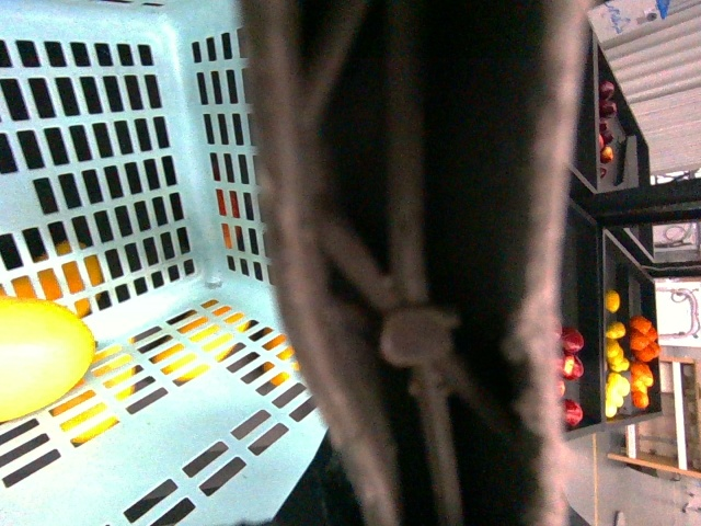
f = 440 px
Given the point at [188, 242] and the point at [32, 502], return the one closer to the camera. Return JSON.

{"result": "point at [32, 502]"}

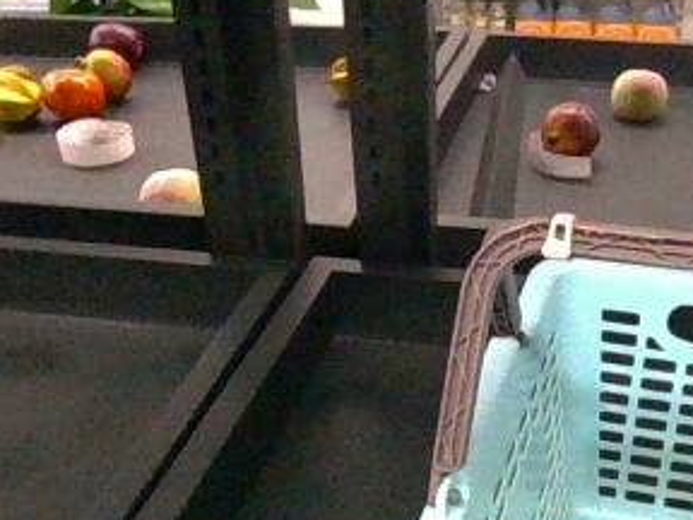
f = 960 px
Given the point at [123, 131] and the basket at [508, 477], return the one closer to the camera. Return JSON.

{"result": "basket at [508, 477]"}

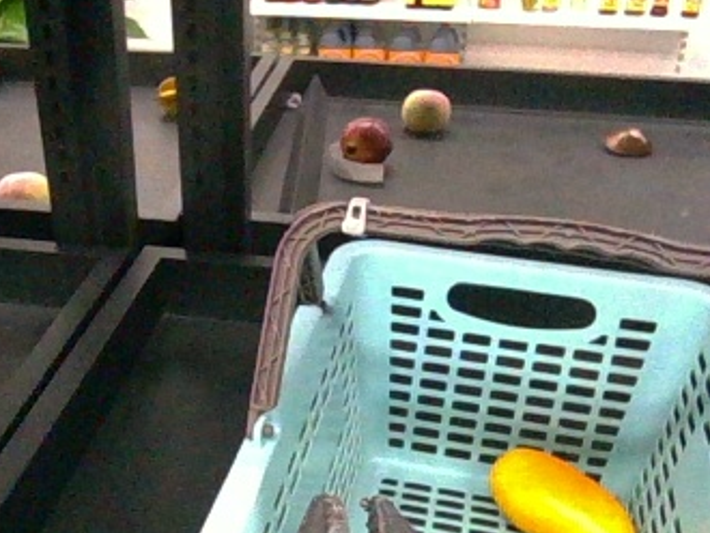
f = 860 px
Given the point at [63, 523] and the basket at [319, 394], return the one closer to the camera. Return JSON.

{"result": "basket at [319, 394]"}

